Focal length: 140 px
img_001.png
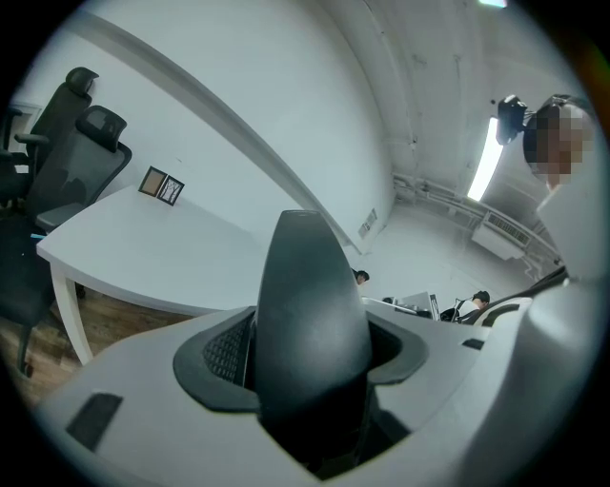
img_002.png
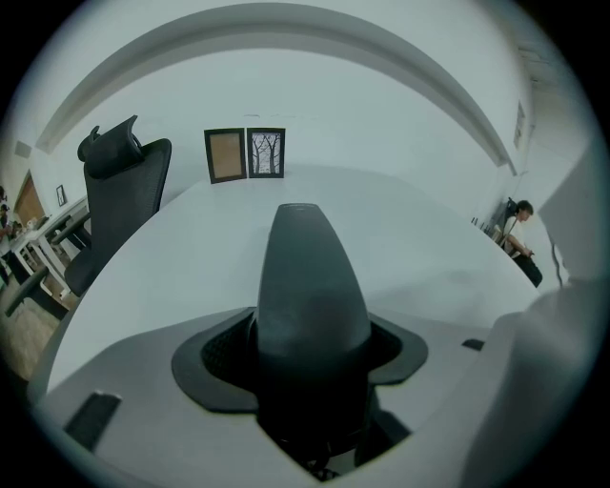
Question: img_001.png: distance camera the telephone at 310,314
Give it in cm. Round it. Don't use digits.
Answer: Eight centimetres

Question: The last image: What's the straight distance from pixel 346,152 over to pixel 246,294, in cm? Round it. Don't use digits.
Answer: Seventy-seven centimetres

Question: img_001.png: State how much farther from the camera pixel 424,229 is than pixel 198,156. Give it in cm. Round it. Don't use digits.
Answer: One hundred fifty-eight centimetres

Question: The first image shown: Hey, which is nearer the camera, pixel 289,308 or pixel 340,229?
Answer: Pixel 289,308

